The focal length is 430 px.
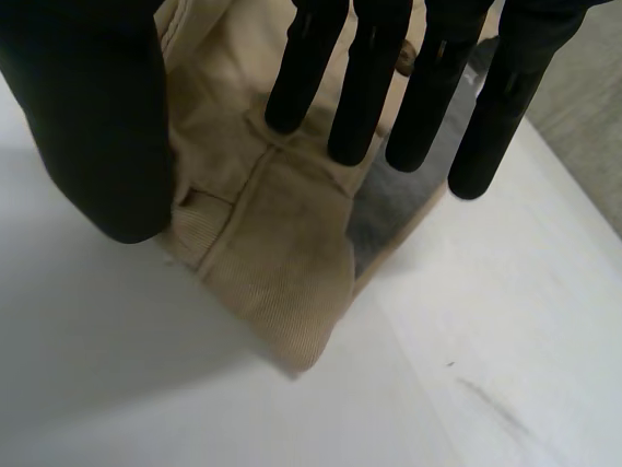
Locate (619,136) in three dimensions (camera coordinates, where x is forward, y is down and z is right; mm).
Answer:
(543, -125, 397)

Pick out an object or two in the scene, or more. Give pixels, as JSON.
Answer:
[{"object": "tan shorts", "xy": [254, 242]}]

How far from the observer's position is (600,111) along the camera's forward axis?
55.6cm

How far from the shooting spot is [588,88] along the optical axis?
0.564m

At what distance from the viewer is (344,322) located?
29.9cm

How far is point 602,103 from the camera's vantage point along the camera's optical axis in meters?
0.554

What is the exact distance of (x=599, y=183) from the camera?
0.561 metres

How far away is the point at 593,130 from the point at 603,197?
0.296ft

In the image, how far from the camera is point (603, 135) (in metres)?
0.555

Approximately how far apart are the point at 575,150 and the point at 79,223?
60.6 cm

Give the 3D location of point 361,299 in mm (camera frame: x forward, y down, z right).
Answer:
(313, 48, 37)

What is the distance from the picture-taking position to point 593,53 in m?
0.558

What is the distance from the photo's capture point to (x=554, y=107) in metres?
0.594

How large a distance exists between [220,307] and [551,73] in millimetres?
581
